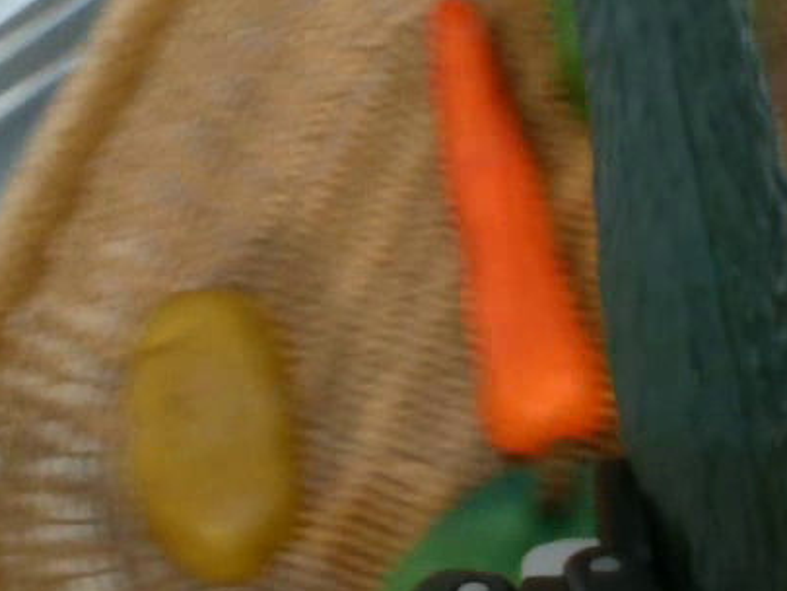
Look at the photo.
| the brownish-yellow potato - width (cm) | 4.7 |
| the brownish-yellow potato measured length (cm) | 8.8 |
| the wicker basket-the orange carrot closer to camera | orange carrot |
